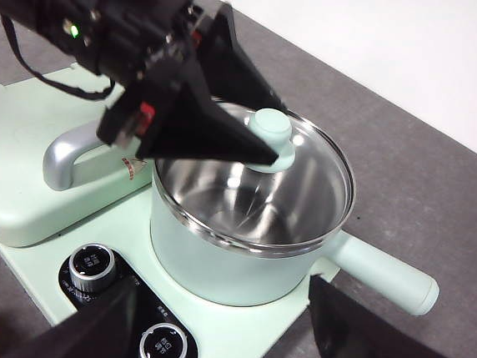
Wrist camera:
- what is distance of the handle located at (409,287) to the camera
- 277 mm
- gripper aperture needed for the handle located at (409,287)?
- 29 mm
